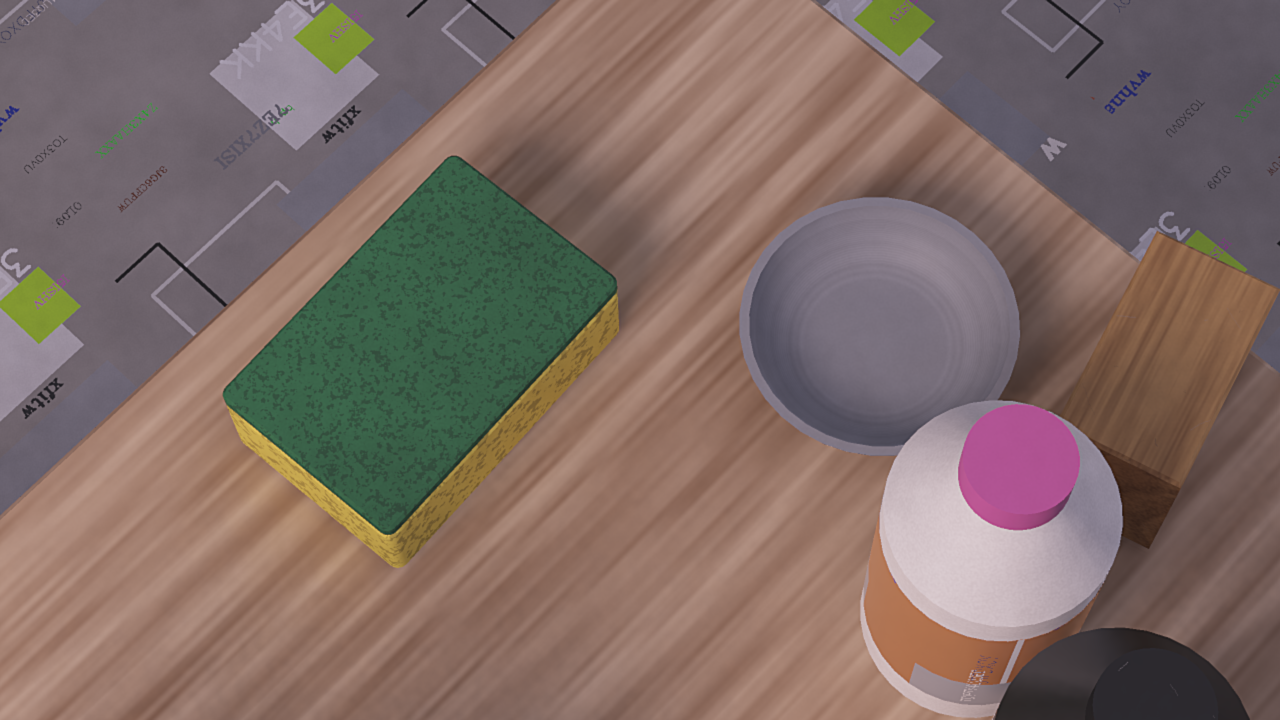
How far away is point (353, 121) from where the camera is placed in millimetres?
1761

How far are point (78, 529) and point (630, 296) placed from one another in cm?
18.7

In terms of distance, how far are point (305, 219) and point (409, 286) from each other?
92.4 cm

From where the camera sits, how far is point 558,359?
0.824 meters

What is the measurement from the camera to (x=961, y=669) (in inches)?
30.16

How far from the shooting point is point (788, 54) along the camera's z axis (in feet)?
2.941

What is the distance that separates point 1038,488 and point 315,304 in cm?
24.3

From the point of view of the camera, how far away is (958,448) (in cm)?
71.9

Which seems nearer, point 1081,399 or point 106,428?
point 1081,399

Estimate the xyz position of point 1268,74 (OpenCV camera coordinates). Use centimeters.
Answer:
(40.8, -18.5, 176.7)

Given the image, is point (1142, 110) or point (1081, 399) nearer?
point (1081, 399)

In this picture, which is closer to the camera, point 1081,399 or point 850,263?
point 1081,399

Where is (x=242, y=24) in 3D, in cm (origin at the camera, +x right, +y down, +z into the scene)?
(-26.1, -22.1, 178.9)

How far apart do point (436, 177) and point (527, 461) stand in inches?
3.63

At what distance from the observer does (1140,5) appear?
70.35 inches

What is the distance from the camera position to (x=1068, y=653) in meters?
0.698

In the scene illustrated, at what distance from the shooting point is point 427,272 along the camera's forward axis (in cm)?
82.6
